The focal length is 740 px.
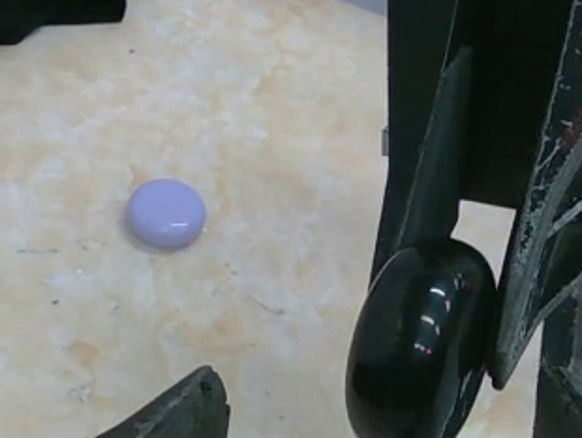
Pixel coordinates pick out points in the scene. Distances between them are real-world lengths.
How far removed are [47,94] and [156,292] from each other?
0.604ft

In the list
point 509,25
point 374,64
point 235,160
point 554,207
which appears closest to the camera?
point 554,207

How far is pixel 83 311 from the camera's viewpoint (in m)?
0.45

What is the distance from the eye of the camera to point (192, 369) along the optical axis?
0.43 meters

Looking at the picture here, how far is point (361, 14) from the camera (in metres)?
0.70

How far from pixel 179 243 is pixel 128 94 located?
147 mm

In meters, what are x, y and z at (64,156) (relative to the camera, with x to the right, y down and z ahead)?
(-0.151, -0.040, 0.521)

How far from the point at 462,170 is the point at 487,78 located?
2.6 centimetres

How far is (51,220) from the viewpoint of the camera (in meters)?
0.48

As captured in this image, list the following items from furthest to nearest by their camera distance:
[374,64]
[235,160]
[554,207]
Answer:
[374,64] > [235,160] > [554,207]

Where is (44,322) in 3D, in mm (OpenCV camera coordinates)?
(-142, 60, 438)

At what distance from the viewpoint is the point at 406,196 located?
0.17m

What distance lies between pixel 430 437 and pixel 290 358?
31.7 centimetres

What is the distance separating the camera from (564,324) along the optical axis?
50.4cm

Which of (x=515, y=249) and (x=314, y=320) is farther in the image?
(x=314, y=320)

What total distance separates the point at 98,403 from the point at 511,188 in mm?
285

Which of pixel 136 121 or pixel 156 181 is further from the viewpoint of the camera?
pixel 136 121

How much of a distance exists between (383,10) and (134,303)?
39.4 cm

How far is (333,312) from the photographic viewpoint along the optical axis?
47.8cm

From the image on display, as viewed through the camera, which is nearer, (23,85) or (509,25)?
(509,25)

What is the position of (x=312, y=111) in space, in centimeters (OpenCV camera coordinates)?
(1.9, -8.4, 59.9)

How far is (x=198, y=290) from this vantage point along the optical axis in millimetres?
470

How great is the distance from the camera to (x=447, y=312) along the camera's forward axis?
136 millimetres
